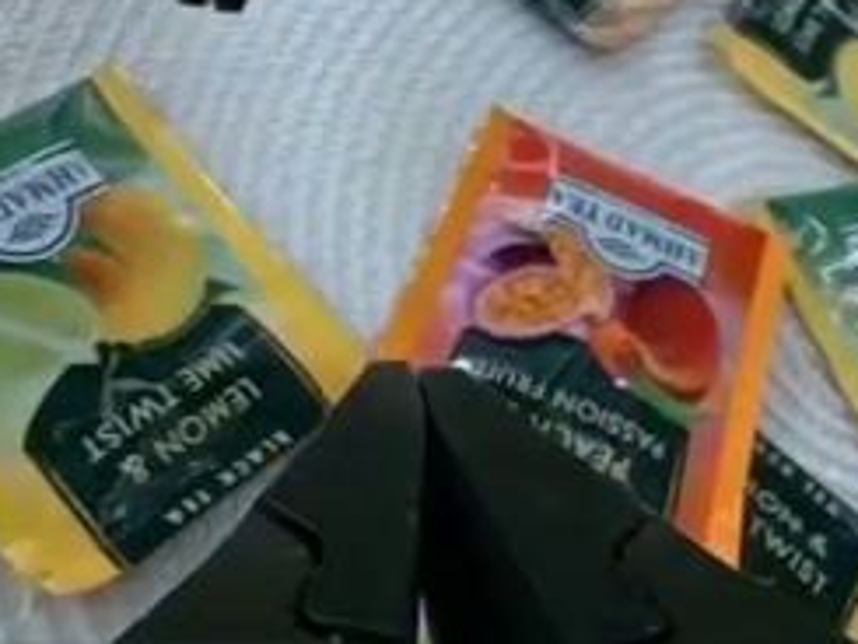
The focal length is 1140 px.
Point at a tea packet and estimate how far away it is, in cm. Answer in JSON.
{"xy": [590, 295], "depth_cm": 20.7}
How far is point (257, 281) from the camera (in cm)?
19.3
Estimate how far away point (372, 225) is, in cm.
20.7
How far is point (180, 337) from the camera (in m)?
0.181
